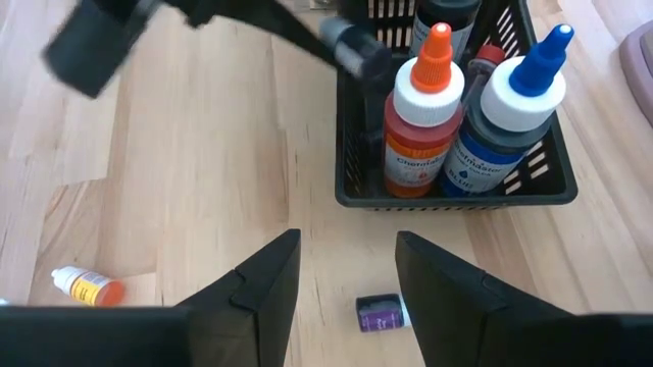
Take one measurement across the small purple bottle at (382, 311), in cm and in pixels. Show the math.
Physical size ≈ 1.8 cm
Edges: (380, 295), (385, 329)
Apparent size = √((385 - 380)² + (329 - 295)²) = 34 px
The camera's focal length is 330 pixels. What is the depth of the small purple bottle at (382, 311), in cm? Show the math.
Distance from the camera = focal length · physical size / apparent size = 330 · 1.8 / 34 = 17.5 cm
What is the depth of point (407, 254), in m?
0.09
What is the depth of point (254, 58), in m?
0.28
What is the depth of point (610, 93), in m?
0.23
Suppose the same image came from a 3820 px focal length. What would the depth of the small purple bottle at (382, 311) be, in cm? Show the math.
Distance from the camera = focal length · physical size / apparent size = 3820 · 1.8 / 34 = 202.2 cm
